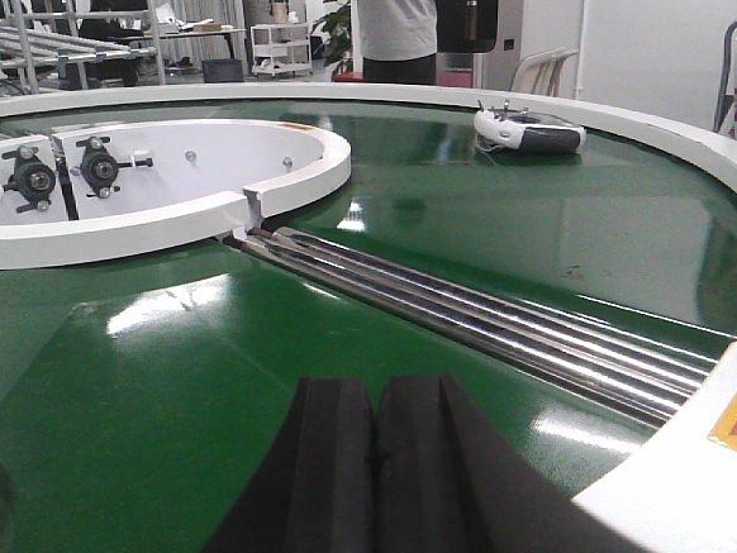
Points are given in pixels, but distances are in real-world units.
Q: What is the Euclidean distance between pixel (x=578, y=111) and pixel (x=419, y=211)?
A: 60.0cm
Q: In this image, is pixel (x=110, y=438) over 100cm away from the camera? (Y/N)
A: N
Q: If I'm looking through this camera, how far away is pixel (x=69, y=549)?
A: 31.4cm
